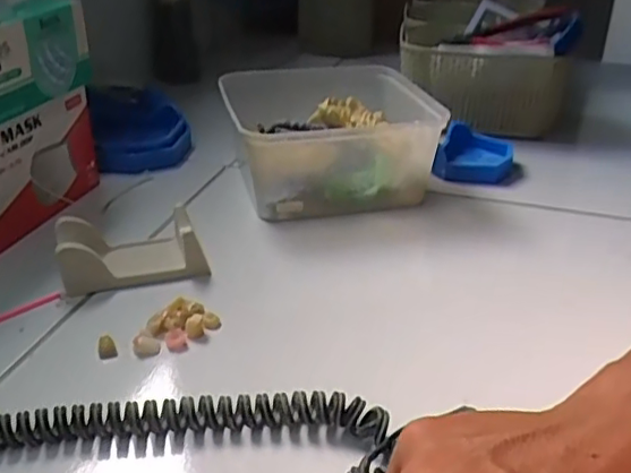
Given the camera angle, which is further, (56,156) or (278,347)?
(278,347)

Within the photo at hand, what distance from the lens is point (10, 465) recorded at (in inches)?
11.77

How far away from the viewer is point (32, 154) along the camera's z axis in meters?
0.462

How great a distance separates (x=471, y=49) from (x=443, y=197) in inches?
6.25

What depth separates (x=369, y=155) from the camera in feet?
1.589

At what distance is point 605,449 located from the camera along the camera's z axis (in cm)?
21.1

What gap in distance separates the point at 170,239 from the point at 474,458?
298 millimetres

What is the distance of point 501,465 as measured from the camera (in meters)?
0.206

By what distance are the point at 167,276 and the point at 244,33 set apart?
666 mm

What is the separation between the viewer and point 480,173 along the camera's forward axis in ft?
1.842

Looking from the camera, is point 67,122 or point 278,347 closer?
point 67,122

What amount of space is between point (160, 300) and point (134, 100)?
0.773 feet

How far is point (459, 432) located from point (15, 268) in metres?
0.317

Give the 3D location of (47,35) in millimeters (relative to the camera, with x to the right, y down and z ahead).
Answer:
(-181, -136, 449)

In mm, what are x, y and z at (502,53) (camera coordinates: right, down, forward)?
(165, -162, 588)

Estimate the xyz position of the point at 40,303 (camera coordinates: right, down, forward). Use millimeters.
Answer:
(-167, 41, 405)

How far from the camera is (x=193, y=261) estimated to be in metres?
0.430

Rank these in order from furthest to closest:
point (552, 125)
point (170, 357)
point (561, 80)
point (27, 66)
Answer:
point (552, 125) → point (561, 80) → point (27, 66) → point (170, 357)

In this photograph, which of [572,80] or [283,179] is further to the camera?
[572,80]

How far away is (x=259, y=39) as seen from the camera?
0.986 meters

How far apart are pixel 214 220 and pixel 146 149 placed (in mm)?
101

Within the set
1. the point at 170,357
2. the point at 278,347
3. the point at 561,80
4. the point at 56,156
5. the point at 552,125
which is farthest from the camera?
the point at 552,125

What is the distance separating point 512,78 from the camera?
0.618 m
